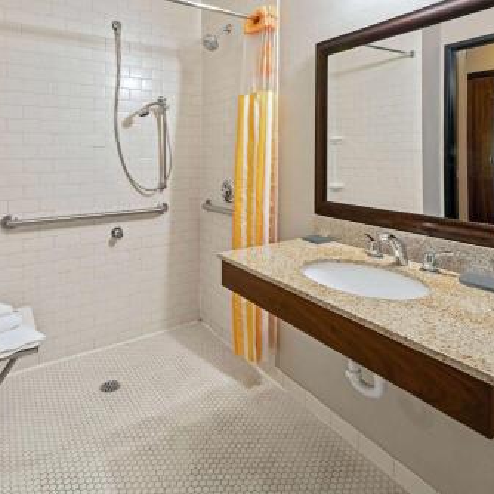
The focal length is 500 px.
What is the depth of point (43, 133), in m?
2.76
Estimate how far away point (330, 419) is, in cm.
239.9
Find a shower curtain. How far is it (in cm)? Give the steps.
Position in the image: (256, 176)
Edge pixels: (250, 360), (262, 8)
Size in pixels = sqrt((262 - 250)^2 + (360 - 8)^2) = 352 px
Physical size ≈ 178.1 cm
Depth = focal length * physical size / size in pixels = 500 * 178.1 / 352 = 253.0 cm
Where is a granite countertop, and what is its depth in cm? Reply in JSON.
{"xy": [429, 317], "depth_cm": 141.2}
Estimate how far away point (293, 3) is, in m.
2.38
